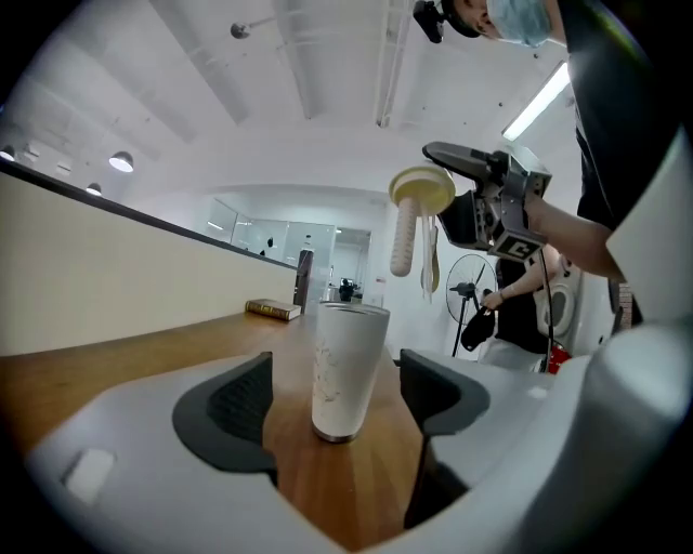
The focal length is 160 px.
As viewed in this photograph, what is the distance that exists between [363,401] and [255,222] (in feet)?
15.18

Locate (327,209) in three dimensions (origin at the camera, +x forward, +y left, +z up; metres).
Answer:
(3.678, 0.370, 1.525)

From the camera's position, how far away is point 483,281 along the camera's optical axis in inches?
60.89

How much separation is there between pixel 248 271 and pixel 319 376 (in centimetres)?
67.6

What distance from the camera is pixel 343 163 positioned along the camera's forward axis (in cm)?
196.6

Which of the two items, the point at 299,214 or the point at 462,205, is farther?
the point at 299,214

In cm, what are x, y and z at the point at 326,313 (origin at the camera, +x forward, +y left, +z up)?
(15.8, 1.7, -3.9)

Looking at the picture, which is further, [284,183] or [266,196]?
[266,196]

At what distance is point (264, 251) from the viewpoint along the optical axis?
3821 mm

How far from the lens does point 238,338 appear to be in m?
0.39

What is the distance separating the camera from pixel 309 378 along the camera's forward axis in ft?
0.92

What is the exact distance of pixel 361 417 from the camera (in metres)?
0.16

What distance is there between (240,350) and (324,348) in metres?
0.30

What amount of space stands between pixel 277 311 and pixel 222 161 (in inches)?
121.46

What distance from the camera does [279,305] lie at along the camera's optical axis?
2.430ft

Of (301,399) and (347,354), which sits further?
(301,399)

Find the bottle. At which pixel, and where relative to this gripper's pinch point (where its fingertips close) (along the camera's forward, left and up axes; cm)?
[348,368], offset (4.0, 0.3, -4.1)

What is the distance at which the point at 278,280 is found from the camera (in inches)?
40.70
